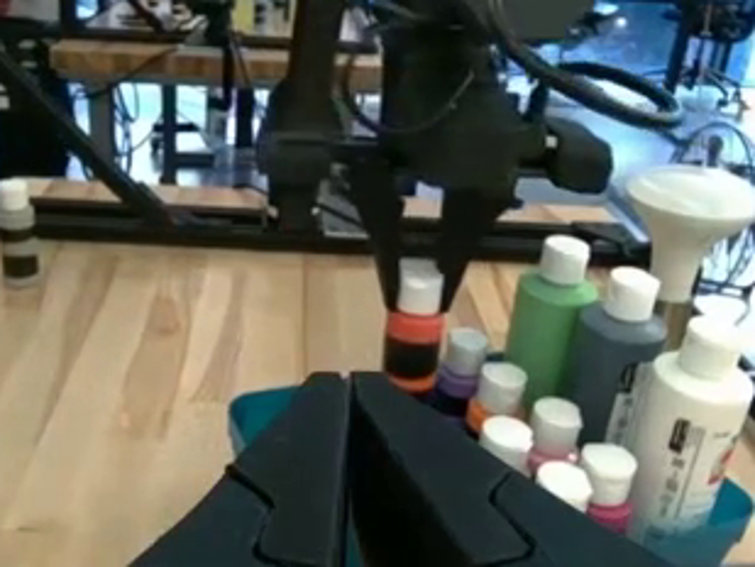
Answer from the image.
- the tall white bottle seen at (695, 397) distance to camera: 39.2 cm.
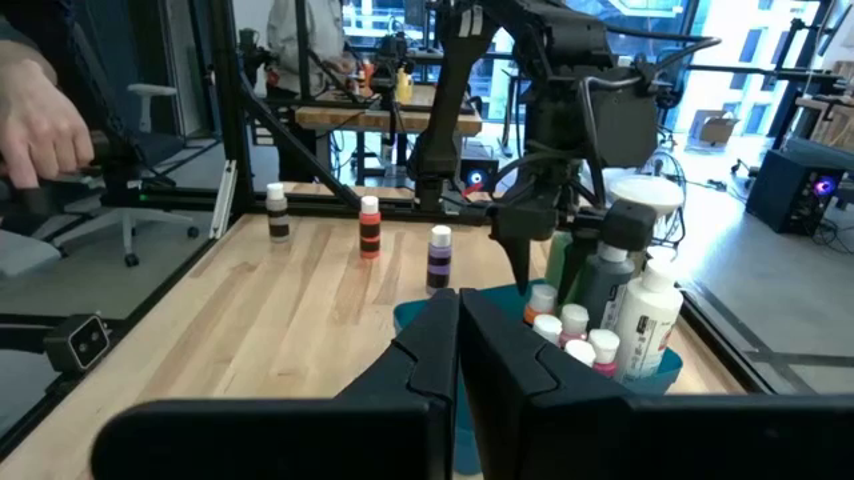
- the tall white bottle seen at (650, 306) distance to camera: 39.1 cm.
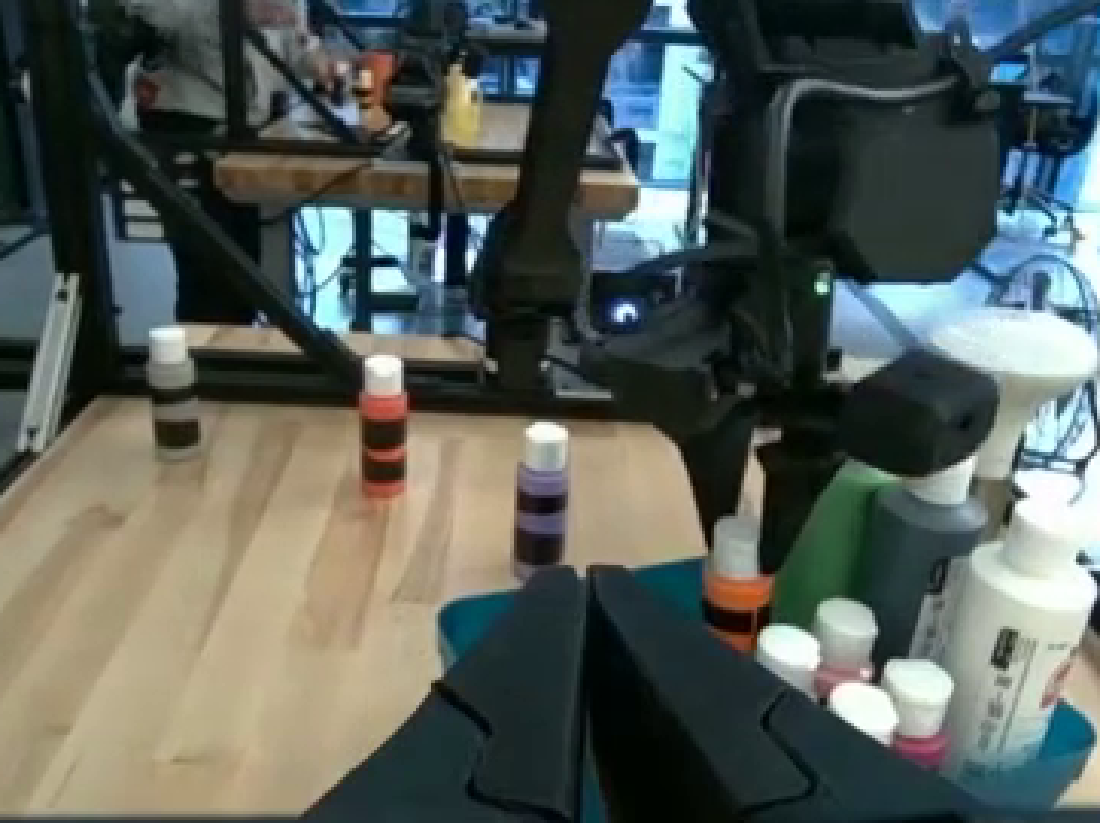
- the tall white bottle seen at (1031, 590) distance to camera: 39.3 cm.
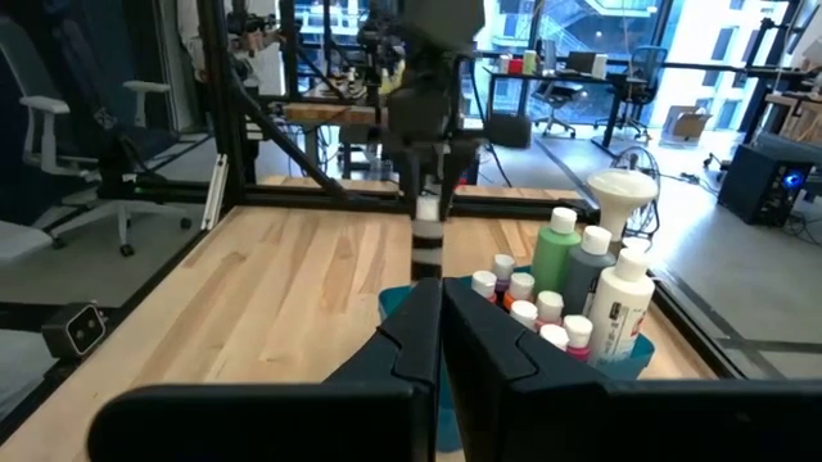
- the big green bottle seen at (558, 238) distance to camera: 47.9 cm.
